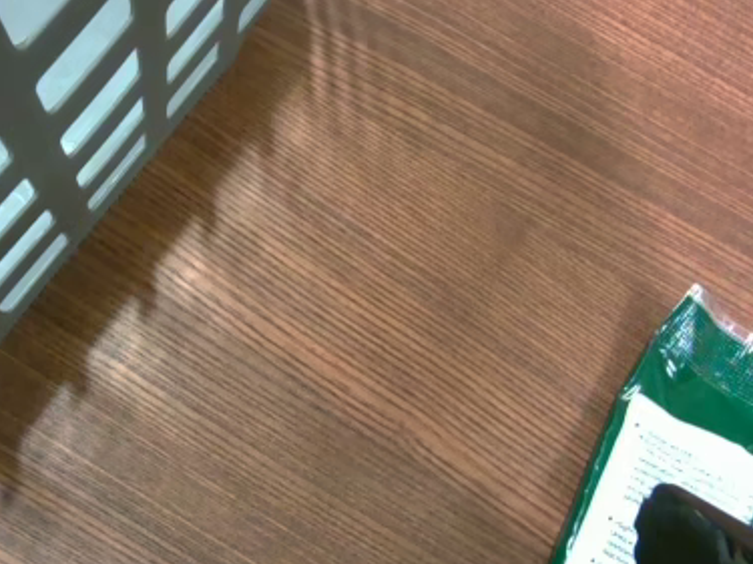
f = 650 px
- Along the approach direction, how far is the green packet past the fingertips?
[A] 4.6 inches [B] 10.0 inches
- A
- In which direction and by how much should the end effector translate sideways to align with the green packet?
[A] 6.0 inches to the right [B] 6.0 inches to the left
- A
